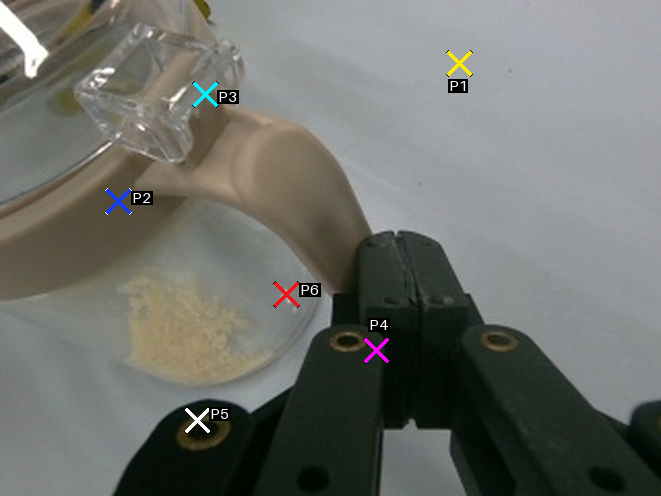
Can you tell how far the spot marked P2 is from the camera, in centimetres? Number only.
7.9
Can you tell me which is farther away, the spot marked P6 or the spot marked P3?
spot marked P6
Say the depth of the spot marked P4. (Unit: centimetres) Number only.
6.6
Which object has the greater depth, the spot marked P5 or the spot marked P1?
spot marked P1
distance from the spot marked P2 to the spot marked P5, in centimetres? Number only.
4.2
